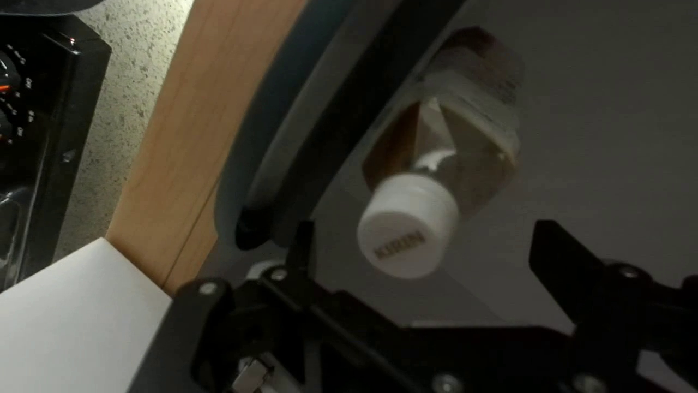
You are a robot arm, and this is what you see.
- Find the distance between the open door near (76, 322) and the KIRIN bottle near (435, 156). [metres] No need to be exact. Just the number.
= 0.21
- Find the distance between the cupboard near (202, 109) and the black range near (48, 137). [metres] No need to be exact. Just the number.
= 0.42
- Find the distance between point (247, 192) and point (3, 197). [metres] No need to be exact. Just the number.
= 0.61
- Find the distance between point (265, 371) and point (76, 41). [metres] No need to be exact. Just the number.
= 0.44
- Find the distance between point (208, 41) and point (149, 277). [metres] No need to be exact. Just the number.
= 0.16
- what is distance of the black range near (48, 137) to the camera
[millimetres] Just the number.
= 497
